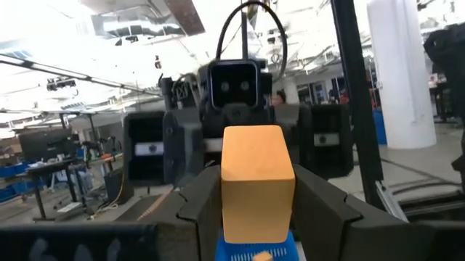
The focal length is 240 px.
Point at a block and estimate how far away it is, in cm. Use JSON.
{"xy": [257, 170], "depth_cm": 9.7}
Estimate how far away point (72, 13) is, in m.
2.85
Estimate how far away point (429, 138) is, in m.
3.40
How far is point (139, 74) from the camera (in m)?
4.64
